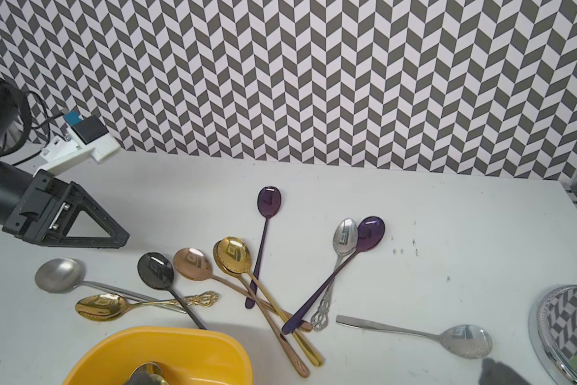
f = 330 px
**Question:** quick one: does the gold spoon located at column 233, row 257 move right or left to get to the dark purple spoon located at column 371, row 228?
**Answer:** Right.

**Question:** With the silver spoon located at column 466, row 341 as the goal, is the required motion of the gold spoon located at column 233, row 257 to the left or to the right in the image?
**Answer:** Right.

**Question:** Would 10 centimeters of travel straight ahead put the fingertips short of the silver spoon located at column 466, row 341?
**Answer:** Yes.

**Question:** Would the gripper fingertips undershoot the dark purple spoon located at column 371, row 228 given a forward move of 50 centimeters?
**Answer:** No.

